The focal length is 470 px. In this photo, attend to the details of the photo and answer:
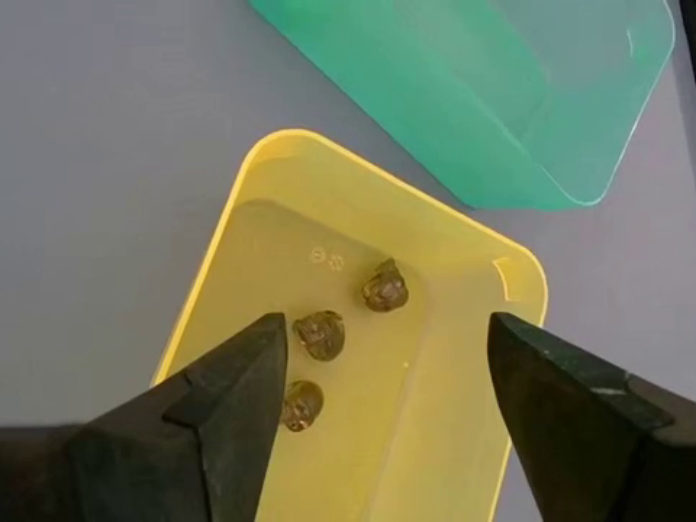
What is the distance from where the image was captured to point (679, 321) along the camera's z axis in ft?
1.06

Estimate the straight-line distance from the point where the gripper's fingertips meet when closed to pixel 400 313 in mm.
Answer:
120

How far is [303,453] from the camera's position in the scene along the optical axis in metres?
0.20

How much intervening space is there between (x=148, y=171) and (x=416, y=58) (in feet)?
0.36

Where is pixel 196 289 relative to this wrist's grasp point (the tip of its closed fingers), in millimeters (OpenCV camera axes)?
(-50, -11, 17)

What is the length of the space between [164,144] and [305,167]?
64 mm

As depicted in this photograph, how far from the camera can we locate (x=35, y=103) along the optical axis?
6.67 inches

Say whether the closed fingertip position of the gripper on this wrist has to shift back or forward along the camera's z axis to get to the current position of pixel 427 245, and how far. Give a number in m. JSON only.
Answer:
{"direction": "forward", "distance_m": 0.090}

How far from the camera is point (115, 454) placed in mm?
41

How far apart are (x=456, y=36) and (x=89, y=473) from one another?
27.1 cm

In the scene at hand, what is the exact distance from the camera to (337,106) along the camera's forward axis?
0.22 meters

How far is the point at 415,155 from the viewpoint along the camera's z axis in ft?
0.77

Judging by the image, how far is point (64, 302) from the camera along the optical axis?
17.0 centimetres

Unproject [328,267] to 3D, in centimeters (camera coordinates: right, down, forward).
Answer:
(-0.9, 0.3, 21.3)

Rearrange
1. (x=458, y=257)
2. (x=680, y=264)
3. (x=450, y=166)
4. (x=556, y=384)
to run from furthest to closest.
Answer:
(x=680, y=264), (x=450, y=166), (x=458, y=257), (x=556, y=384)

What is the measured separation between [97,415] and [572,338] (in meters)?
0.25

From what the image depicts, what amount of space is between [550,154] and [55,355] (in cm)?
23.7

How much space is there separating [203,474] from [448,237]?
0.14 metres

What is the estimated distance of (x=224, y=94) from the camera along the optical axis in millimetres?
200

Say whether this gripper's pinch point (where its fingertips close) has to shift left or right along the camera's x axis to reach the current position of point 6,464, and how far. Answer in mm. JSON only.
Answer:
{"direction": "left", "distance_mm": 36}

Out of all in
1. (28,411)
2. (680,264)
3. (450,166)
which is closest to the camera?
(28,411)

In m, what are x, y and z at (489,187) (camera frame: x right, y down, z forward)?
(0.066, -0.034, 0.220)

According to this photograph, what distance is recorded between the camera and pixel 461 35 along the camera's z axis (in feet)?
0.85

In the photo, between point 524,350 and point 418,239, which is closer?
point 524,350

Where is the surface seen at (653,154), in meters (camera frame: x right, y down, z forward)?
(0.211, -0.074, 0.326)

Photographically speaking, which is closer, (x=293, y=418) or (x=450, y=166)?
(x=293, y=418)

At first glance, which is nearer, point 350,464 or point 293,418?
point 293,418
